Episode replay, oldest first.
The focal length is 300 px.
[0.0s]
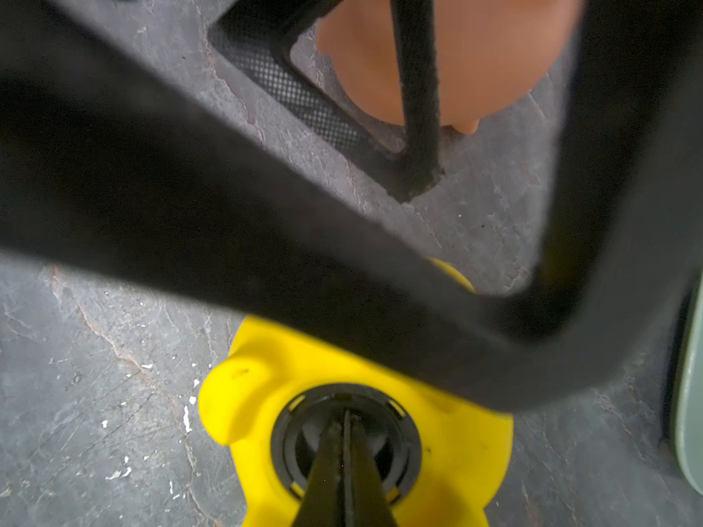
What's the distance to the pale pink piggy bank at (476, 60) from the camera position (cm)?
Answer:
11.8
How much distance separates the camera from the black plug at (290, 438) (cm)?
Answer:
8.8
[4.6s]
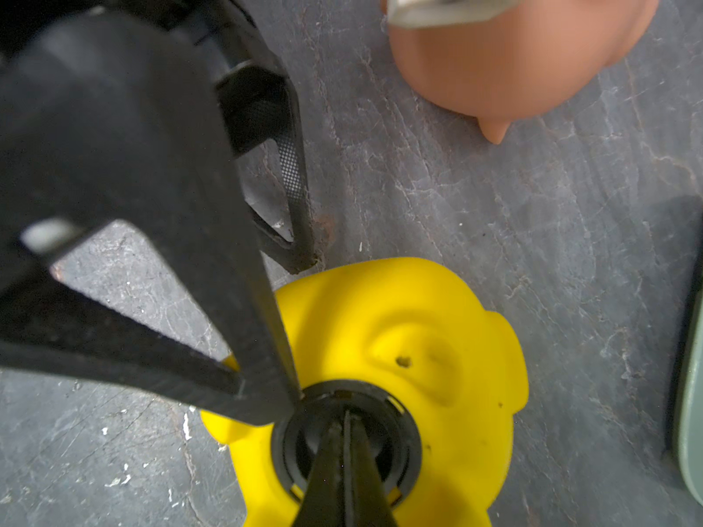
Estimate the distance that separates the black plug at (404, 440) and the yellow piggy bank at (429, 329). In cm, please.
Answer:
3.1
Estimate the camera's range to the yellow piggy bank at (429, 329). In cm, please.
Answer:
9.2
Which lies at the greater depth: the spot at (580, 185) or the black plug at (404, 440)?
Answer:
spot at (580, 185)
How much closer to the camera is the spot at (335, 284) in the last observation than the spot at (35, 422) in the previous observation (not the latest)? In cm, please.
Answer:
4.5
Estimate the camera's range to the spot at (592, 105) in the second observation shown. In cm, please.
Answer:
23.1
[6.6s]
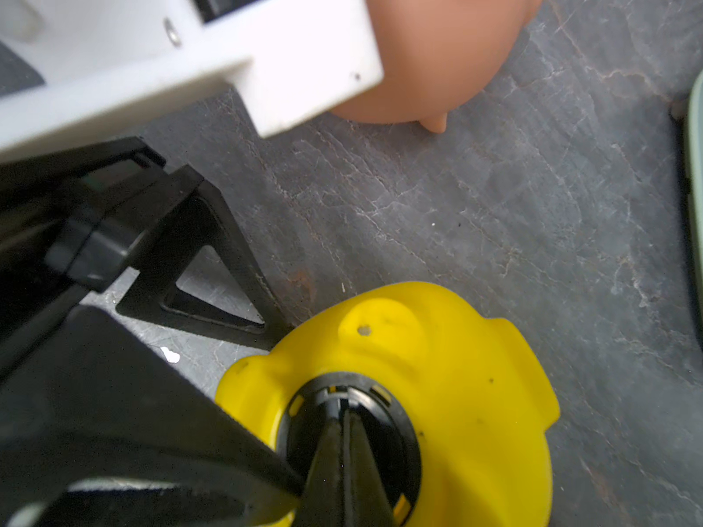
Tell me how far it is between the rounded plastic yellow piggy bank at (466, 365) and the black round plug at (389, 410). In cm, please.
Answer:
2.8
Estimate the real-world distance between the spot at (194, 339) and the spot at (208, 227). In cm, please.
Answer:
7.7
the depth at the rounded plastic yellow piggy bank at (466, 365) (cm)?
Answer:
9.4
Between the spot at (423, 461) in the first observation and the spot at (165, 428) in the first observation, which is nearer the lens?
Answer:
spot at (423, 461) in the first observation
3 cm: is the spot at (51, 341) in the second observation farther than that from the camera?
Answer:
yes
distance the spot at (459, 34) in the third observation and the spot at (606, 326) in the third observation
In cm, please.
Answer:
21.2
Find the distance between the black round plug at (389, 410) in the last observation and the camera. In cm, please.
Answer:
9.1
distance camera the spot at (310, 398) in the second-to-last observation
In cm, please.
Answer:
9.1
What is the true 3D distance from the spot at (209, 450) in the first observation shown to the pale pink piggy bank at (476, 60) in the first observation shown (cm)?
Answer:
22.3
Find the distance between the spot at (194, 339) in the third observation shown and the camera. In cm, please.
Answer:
16.6
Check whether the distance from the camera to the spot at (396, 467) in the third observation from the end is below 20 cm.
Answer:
yes
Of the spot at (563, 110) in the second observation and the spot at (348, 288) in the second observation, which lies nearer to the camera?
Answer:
spot at (348, 288) in the second observation
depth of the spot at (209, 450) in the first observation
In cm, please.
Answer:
16.6
